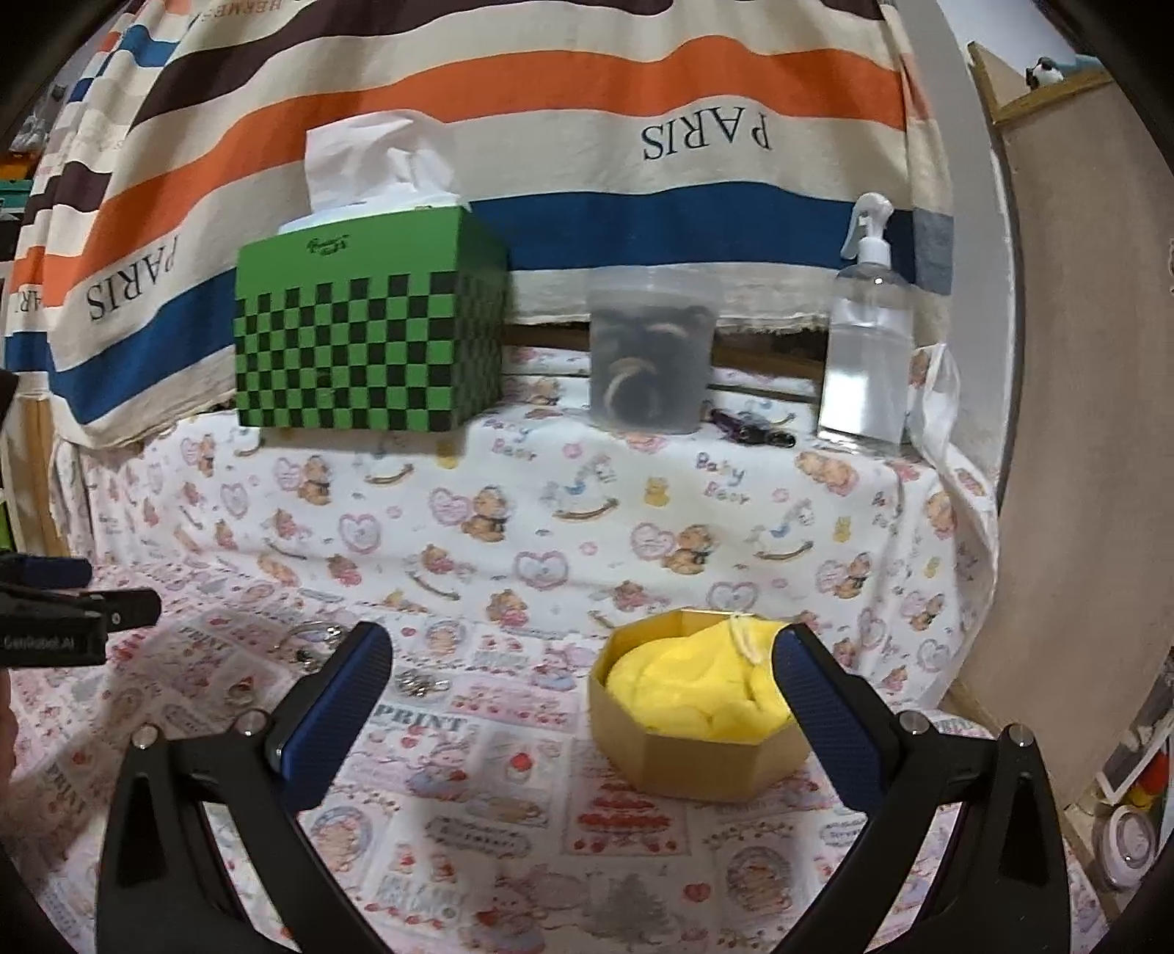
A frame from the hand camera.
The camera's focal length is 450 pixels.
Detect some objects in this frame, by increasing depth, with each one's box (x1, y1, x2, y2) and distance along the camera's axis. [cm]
octagonal cardboard box: [588, 609, 810, 802], 16.9 cm
green checkered tissue box: [234, 207, 507, 432], 22.7 cm
yellow cloth: [606, 617, 793, 743], 23.6 cm
silver jewelry: [395, 669, 451, 698], 24.0 cm
translucent plastic container: [588, 267, 721, 434], 26.1 cm
silver jewelry: [268, 619, 348, 654], 27.0 cm
clear spray bottle: [819, 193, 914, 454], 27.6 cm
black hair clip: [710, 408, 796, 448], 27.8 cm

